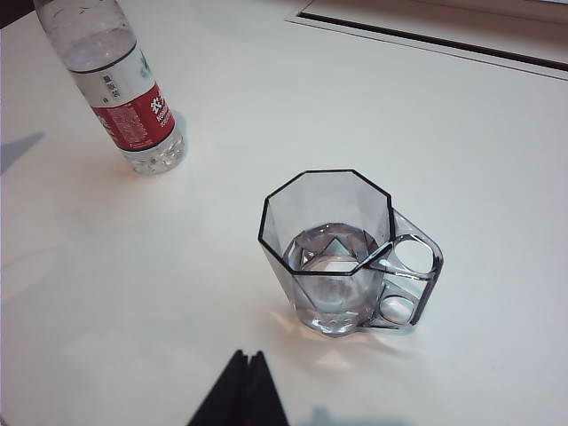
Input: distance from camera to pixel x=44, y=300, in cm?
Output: 35.0cm
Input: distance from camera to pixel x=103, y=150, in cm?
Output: 46.8cm
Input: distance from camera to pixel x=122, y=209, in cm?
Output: 40.4cm
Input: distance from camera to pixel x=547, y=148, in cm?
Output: 37.5cm
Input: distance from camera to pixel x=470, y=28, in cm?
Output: 51.5cm
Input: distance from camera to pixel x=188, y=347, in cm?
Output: 30.4cm
